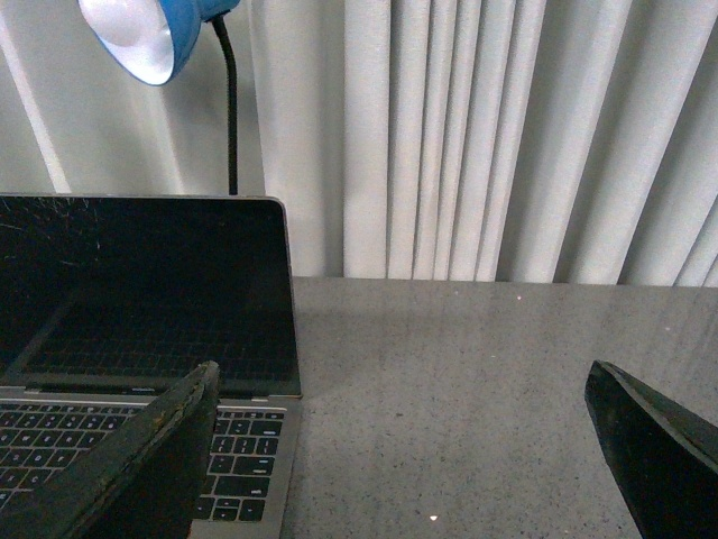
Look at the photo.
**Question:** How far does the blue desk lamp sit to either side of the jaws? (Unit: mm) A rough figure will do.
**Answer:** left by 177

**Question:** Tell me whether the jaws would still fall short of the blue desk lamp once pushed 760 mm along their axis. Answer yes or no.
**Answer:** no

